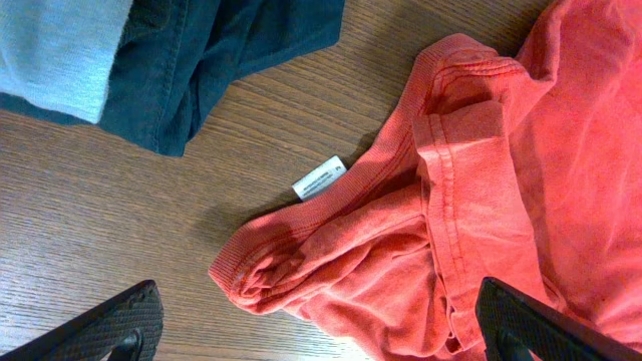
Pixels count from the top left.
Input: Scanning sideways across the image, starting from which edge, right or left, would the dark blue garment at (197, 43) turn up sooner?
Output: left
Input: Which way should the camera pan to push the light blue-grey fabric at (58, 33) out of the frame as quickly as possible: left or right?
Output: right
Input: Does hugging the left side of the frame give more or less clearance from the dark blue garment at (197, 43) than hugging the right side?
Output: less
